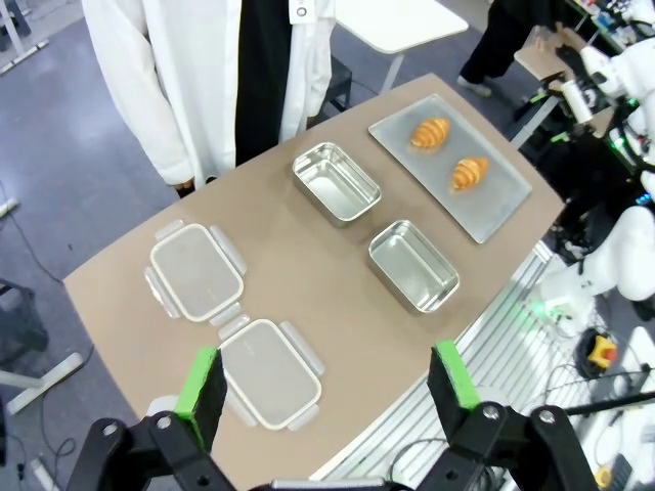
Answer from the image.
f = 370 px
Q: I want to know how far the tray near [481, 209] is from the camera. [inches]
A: 35.1 inches
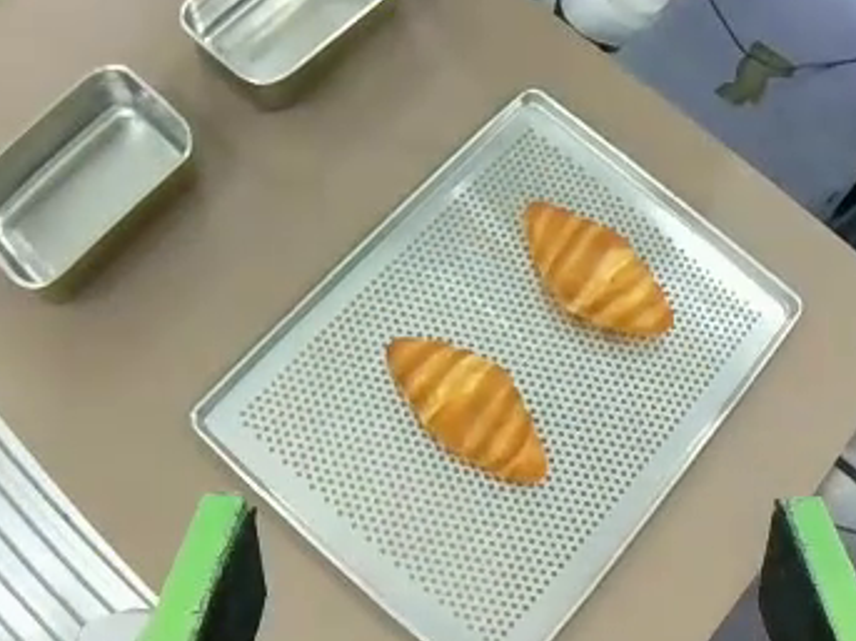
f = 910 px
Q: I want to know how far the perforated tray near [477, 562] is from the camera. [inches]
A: 25.0 inches
